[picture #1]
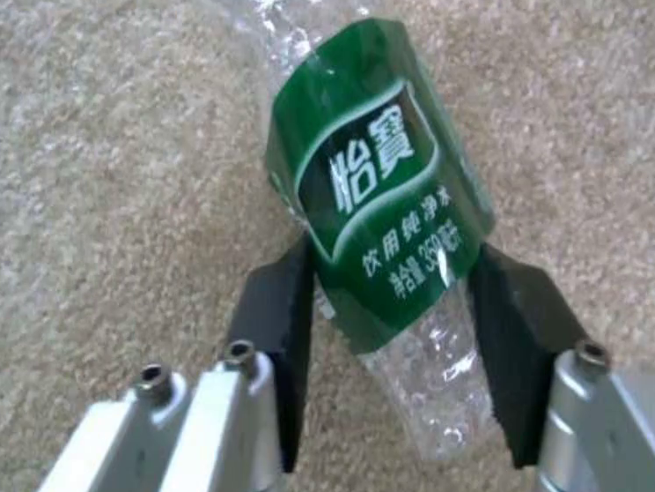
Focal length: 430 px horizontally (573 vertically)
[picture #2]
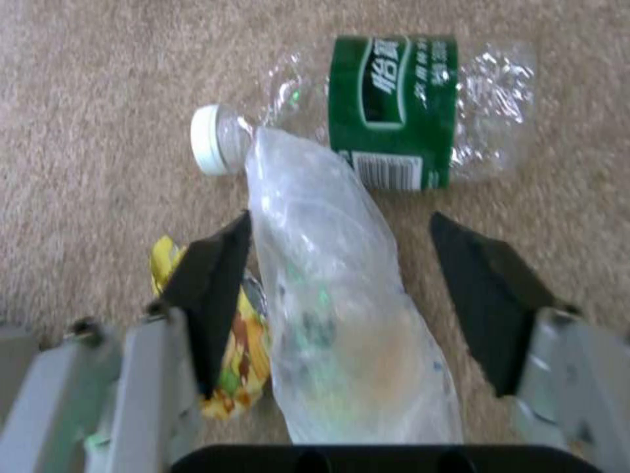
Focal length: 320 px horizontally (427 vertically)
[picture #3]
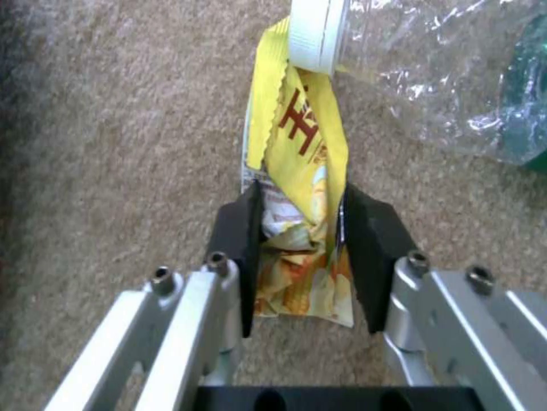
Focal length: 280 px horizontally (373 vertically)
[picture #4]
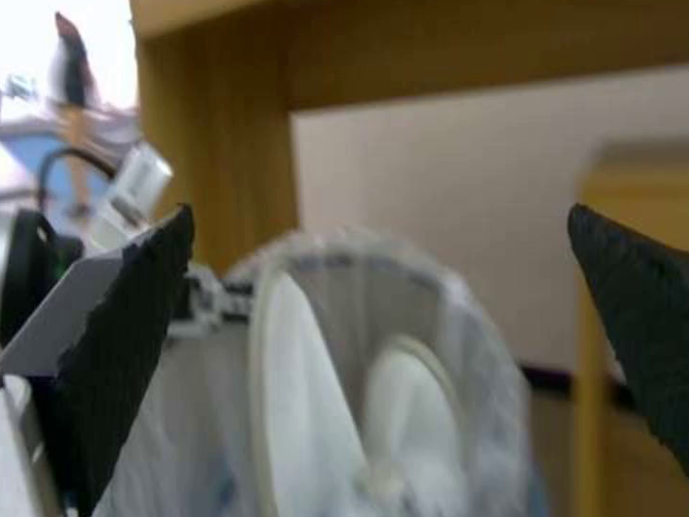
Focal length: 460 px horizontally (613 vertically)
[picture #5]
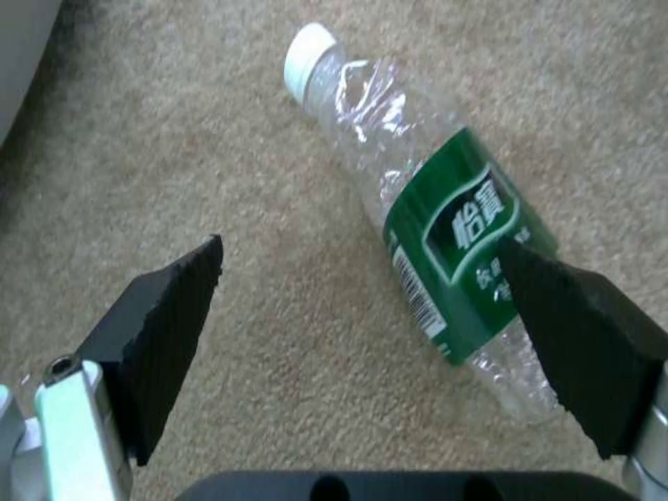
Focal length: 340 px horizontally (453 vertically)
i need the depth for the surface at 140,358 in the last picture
The z-distance from the camera to the surface at 140,358 in the last picture is 75 millimeters.
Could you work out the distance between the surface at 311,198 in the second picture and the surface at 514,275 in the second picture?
Going straight from the surface at 311,198 in the second picture to the surface at 514,275 in the second picture covers 74 millimeters.
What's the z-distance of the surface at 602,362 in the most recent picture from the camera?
The surface at 602,362 in the most recent picture has a depth from the camera of 79 millimeters.
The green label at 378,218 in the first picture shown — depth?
The distance from the camera to the green label at 378,218 in the first picture shown is 110 millimeters.
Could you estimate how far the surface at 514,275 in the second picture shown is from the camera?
The depth at the surface at 514,275 in the second picture shown is 84 millimeters.
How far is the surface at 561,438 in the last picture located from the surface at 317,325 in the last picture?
The straight-line distance between the surface at 561,438 in the last picture and the surface at 317,325 in the last picture is 125 millimeters.
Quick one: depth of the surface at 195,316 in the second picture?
The surface at 195,316 in the second picture lies at roughly 76 millimeters from the camera.
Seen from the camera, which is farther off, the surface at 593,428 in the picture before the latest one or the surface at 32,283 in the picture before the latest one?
Depth comparison of the surface at 593,428 in the picture before the latest one and the surface at 32,283 in the picture before the latest one: the farther is the surface at 593,428 in the picture before the latest one.
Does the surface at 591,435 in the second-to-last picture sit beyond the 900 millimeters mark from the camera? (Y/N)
N
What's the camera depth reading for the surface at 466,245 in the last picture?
Measured from the camera, the surface at 466,245 in the last picture is 138 millimeters away.
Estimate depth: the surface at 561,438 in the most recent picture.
Looking through the camera, the surface at 561,438 in the most recent picture is about 161 millimeters away.
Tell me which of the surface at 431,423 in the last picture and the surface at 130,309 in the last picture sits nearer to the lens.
Between the surface at 431,423 in the last picture and the surface at 130,309 in the last picture, the one that comes first in depth is the surface at 130,309 in the last picture.
